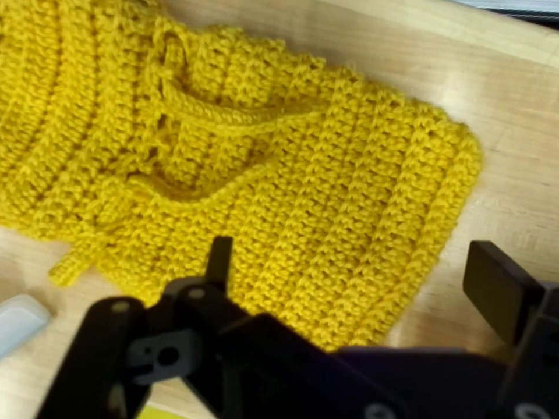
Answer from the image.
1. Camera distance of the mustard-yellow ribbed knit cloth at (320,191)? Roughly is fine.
about 24 cm
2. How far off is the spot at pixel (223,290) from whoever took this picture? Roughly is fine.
about 13 cm
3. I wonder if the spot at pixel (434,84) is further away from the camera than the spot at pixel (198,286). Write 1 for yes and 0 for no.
1
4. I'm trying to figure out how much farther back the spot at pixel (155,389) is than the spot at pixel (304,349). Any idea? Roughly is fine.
about 19 cm
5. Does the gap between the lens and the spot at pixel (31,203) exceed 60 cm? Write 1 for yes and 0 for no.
0
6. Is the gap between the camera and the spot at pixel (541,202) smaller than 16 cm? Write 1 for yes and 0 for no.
0
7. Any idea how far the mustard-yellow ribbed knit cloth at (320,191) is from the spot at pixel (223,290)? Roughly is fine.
about 12 cm
